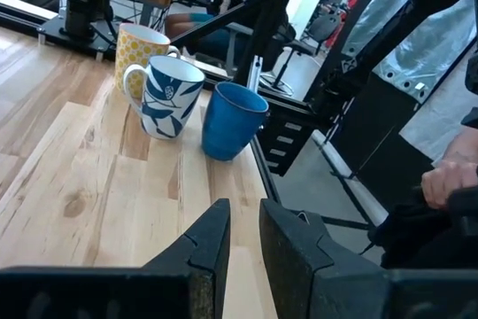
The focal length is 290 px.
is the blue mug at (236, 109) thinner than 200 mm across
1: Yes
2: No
1: Yes
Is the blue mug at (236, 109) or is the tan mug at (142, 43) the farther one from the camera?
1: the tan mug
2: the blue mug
1: the tan mug
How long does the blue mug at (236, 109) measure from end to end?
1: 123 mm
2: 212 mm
1: 123 mm
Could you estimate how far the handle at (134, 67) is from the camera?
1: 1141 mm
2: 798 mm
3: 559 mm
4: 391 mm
4: 391 mm
